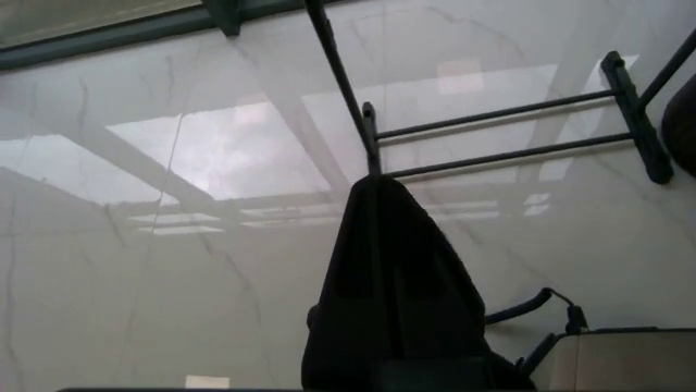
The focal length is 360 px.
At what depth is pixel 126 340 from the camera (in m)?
0.993

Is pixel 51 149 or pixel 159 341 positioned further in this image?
pixel 51 149

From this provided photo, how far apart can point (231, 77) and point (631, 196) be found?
132.6cm

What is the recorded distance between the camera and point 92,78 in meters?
1.541

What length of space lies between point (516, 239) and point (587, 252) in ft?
0.538

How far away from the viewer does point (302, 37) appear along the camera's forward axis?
1.360 metres

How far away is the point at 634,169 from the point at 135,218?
1482mm

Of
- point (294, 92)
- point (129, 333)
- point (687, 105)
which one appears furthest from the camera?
point (294, 92)

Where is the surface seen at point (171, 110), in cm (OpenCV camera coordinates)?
(-65.8, -32.5, 135.0)

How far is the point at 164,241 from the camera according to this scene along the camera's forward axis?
1.123 metres

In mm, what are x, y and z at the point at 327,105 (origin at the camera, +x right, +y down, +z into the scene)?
(-55, -307, 1202)

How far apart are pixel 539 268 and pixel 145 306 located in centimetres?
108.4

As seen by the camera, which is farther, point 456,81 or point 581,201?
point 456,81

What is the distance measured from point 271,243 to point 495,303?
62.2 centimetres

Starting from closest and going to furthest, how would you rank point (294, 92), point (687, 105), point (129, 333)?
point (687, 105) < point (129, 333) < point (294, 92)

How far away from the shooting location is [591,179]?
92.3 centimetres

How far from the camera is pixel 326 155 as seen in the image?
3.688 feet

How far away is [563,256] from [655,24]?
0.784 metres

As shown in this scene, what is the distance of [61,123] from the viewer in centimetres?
146.4

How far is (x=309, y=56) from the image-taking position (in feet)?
4.306

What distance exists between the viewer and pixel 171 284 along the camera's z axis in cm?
105.2

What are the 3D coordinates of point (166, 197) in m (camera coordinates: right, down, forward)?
(-0.593, 0.006, 1.188)
